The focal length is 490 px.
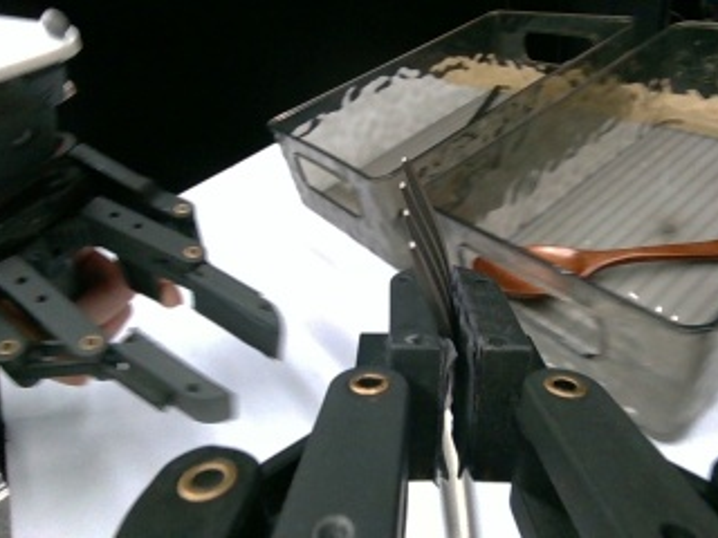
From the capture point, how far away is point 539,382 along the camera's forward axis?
0.069 meters

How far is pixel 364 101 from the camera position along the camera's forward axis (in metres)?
0.432

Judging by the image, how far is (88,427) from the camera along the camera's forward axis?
0.315m

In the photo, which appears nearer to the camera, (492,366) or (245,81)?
(492,366)

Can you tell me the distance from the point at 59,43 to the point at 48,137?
3.8 centimetres

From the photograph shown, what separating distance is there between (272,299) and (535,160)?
203 millimetres

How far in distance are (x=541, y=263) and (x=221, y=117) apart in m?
0.590

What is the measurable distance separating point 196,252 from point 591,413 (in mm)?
165

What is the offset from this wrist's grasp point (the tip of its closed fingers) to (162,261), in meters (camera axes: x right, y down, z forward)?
(-0.093, -0.010, 0.086)

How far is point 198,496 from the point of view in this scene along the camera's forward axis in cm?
5.4

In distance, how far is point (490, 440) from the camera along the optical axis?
0.246ft

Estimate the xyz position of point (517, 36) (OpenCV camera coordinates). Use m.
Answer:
(0.153, -0.224, 0.459)

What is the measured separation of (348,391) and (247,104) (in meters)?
0.696

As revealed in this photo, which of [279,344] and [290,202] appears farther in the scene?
[290,202]

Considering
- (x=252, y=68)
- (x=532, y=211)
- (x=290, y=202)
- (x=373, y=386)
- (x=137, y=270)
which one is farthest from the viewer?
(x=252, y=68)

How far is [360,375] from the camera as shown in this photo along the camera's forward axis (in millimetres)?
71

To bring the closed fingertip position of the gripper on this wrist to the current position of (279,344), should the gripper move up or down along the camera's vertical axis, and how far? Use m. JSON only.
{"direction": "down", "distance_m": 0.021}

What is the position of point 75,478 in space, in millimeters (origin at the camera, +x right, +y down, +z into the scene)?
(-161, 120, 287)

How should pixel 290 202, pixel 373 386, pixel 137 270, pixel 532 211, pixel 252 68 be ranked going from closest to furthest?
1. pixel 373 386
2. pixel 137 270
3. pixel 532 211
4. pixel 290 202
5. pixel 252 68

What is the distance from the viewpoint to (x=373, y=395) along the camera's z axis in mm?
66

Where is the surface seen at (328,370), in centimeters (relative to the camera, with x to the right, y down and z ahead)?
(-1.7, 6.0, 28.9)

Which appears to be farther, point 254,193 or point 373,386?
point 254,193

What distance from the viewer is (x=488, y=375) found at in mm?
73

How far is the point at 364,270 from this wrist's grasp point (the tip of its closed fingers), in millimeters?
235

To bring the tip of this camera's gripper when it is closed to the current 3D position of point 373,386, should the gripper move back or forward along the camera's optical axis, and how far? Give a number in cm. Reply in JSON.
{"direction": "back", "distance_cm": 4.3}

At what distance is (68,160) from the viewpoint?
20.7 centimetres

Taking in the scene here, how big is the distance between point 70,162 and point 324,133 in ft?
0.799
